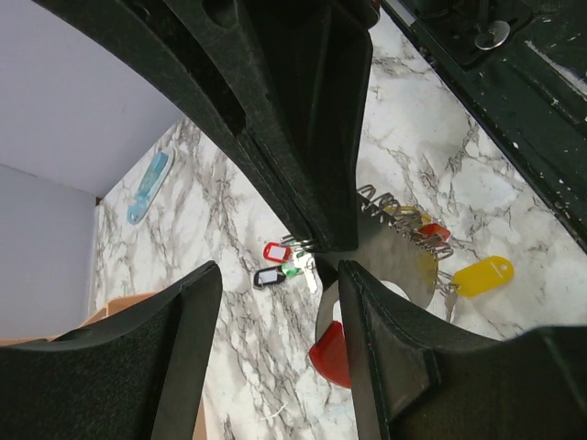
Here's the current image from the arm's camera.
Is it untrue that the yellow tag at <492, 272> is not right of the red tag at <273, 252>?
Yes
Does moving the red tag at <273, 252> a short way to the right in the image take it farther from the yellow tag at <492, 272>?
No
